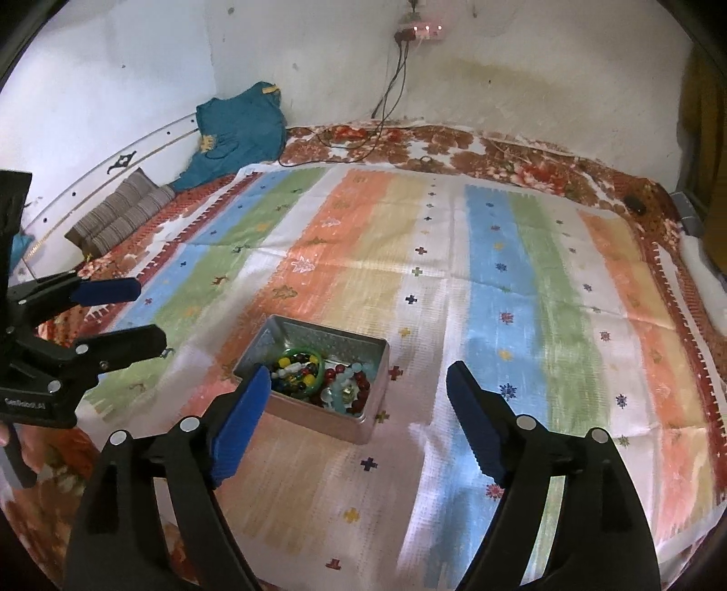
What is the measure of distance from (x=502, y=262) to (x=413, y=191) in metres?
0.294

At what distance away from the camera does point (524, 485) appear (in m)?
0.050

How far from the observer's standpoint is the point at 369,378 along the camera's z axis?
314 millimetres

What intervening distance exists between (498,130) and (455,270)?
2.474ft

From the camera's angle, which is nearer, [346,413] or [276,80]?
[346,413]

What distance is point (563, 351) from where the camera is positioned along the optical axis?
0.312m

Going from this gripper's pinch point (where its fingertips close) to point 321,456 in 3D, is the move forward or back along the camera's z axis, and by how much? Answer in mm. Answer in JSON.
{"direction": "forward", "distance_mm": 120}

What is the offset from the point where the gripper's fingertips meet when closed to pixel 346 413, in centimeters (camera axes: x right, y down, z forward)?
(-1.9, 8.9, 15.5)

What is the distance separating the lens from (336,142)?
2.931 ft

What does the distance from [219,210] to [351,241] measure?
411 millimetres

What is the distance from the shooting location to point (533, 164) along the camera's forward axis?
699 mm

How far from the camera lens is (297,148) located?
88.7cm

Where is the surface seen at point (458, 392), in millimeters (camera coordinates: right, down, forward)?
(39, 39, 106)

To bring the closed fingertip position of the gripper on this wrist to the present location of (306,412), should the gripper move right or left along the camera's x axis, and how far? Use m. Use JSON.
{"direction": "left", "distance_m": 0.053}

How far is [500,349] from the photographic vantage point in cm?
32.8

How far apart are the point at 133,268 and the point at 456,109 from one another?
111.8 cm

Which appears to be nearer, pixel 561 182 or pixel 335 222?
pixel 335 222

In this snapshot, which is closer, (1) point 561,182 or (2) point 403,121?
(1) point 561,182

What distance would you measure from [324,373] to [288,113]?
3.815 feet

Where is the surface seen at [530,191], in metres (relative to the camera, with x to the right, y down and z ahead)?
(0.473, -0.298, 0.645)

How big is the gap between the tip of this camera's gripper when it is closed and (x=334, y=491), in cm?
17.5

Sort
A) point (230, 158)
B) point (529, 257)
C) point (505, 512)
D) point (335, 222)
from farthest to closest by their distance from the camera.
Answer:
point (230, 158)
point (335, 222)
point (529, 257)
point (505, 512)

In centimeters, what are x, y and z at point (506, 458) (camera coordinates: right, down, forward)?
(4.2, 4.7, 6.5)

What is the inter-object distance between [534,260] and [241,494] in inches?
22.12

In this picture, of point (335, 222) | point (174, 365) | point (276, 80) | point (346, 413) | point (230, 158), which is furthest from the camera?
point (276, 80)

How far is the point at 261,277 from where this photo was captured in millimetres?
448

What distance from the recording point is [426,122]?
34.16 inches
